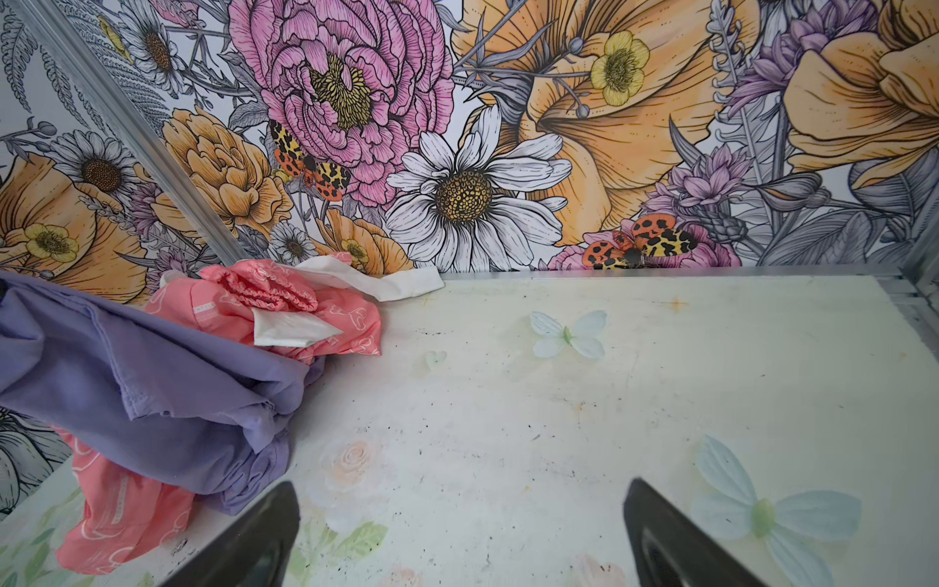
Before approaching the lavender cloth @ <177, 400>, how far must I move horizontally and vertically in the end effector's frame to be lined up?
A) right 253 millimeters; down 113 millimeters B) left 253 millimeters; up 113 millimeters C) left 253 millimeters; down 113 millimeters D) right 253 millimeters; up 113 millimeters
C) left 253 millimeters; down 113 millimeters
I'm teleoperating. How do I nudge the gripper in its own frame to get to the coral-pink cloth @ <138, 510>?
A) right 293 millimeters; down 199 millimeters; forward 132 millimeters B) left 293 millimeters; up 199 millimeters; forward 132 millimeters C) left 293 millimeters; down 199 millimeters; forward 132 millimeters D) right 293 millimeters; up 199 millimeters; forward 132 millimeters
C) left 293 millimeters; down 199 millimeters; forward 132 millimeters
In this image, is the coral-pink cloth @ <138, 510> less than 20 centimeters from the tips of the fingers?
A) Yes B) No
B) No
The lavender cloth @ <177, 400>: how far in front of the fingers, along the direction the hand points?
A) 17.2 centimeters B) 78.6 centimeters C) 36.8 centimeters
A) 17.2 centimeters
